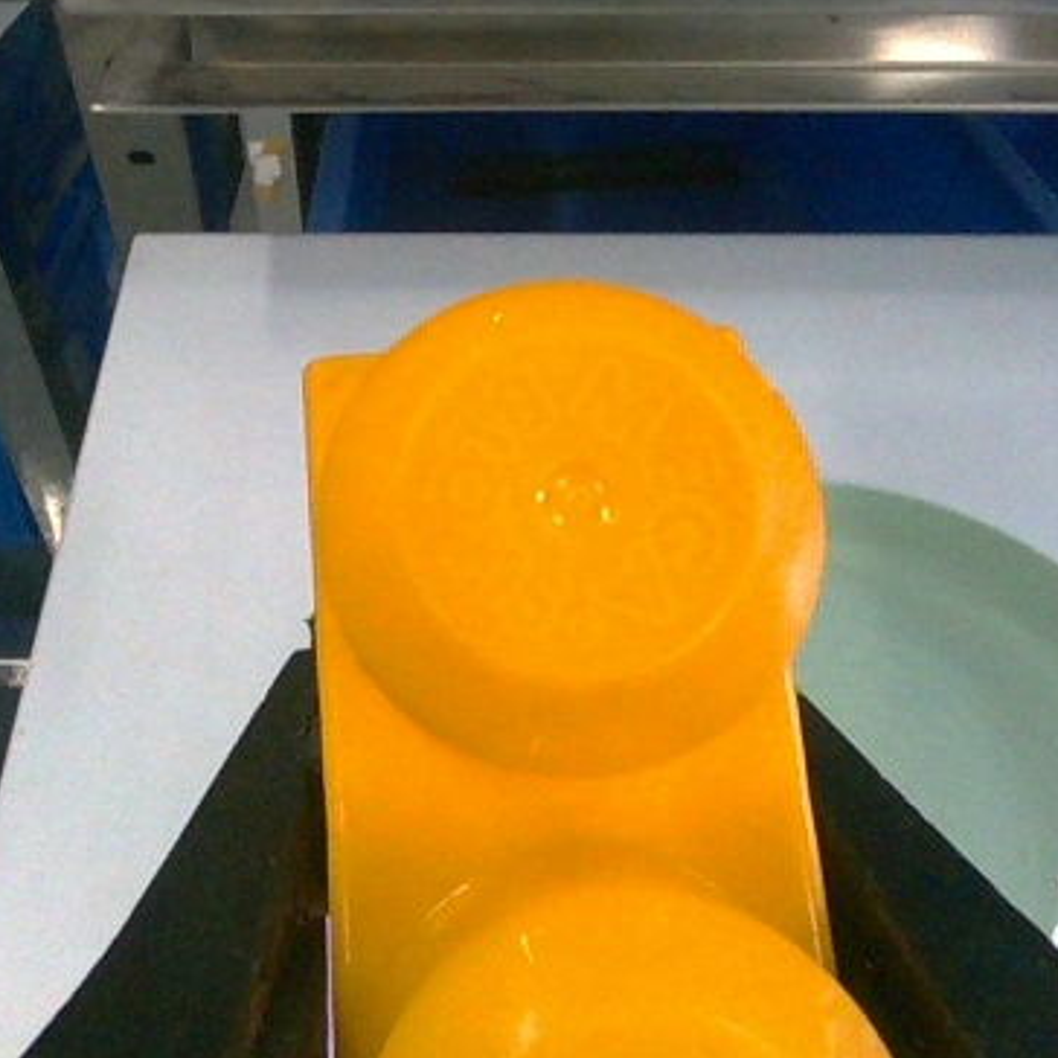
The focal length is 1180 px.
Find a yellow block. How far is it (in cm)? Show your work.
Pixel: (568, 495)
Edge pixels: (323, 714), (791, 690)
Span in the image = √((791 − 323)² + (714 − 690)²) = 469 px
True span ≈ 2.8 cm
Depth = focal length × true span ÷ span in the image = 1180 × 2.8 ÷ 469 = 7.0 cm
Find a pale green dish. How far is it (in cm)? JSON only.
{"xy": [1012, 701], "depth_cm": 31.1}
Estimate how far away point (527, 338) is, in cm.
6.9
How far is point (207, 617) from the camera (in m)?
0.340
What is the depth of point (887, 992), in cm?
6.9
